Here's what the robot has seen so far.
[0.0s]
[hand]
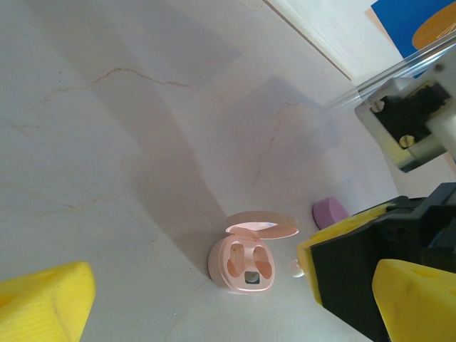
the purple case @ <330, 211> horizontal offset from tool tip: right 4 inches
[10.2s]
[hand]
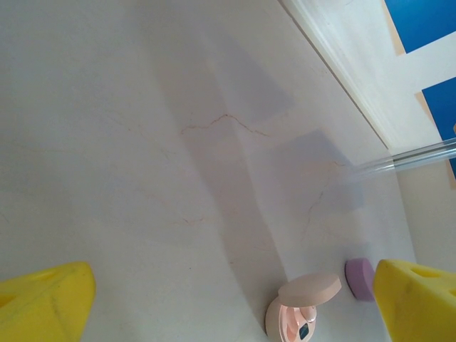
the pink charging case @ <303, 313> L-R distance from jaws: right 2 inches
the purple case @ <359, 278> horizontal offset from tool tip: right 6 inches
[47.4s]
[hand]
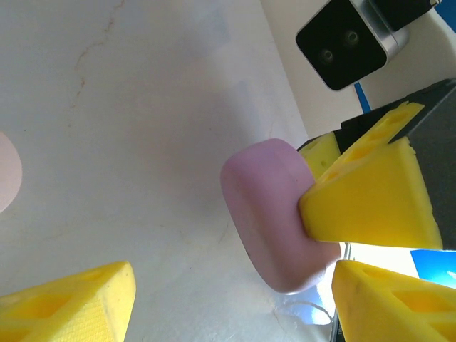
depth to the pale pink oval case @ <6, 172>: 4 inches
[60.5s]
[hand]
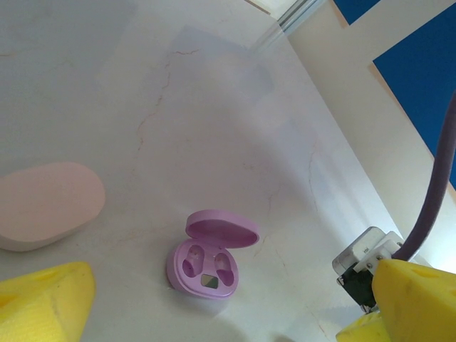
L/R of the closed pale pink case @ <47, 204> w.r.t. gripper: left
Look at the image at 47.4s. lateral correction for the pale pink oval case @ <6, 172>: left 3 inches
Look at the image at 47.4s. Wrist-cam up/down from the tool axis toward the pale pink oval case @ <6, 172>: up
